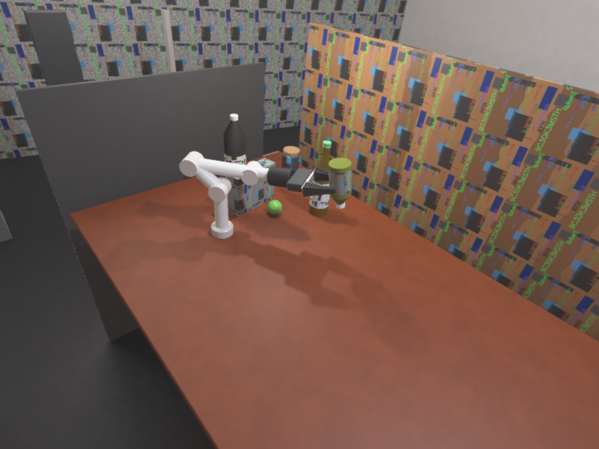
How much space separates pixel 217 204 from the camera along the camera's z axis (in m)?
1.21

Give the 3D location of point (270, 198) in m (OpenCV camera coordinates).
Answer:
(-0.121, -0.108, 1.515)

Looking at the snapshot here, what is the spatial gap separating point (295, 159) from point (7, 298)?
6.364ft

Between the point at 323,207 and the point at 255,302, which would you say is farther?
the point at 323,207

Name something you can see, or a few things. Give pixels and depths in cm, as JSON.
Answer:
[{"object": "bottle", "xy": [340, 180], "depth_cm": 107.3}, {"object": "ball", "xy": [274, 207], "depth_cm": 139.2}]

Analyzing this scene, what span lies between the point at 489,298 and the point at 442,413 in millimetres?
463

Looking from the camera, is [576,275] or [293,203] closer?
[576,275]

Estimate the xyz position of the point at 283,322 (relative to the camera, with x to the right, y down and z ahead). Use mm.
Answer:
(-45, 275, 1012)

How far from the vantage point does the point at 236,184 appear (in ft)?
4.32

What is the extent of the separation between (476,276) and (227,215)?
2.886 feet

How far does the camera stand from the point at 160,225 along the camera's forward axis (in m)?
1.32

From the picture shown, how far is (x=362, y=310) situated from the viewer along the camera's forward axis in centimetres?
107.2

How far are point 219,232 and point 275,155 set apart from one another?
2.371ft

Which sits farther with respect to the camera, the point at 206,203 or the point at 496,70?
the point at 206,203

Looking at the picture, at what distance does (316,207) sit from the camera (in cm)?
141.7

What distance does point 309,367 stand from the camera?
90.8cm

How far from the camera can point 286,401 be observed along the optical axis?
834 mm

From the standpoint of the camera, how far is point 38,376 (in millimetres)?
1782
